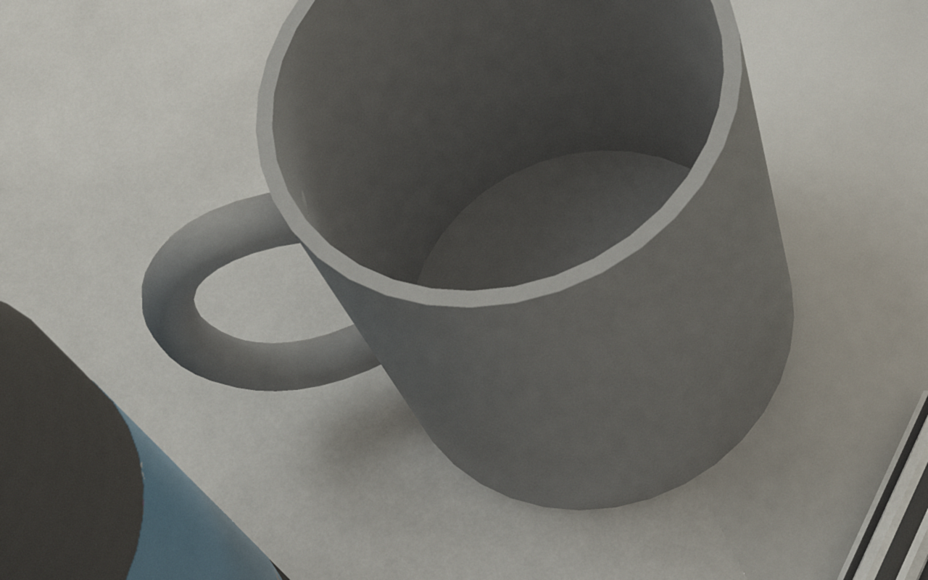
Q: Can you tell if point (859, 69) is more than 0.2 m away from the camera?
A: yep
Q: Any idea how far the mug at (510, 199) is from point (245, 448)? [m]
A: 0.080 m
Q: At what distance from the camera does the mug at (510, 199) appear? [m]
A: 0.437 m
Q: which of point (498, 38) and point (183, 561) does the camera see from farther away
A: point (498, 38)
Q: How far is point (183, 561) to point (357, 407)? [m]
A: 0.119 m
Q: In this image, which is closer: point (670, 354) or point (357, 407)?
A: point (670, 354)
